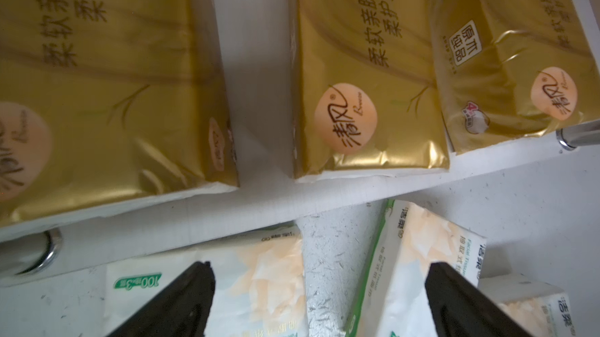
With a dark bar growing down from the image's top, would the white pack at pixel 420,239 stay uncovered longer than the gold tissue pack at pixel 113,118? Yes
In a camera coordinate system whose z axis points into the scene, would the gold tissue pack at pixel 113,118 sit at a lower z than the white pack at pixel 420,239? Yes
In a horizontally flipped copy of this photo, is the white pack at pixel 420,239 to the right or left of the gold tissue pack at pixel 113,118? Left
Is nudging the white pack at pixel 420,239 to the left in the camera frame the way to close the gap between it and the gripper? Yes
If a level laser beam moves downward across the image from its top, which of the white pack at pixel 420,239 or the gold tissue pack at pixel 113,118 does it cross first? The gold tissue pack
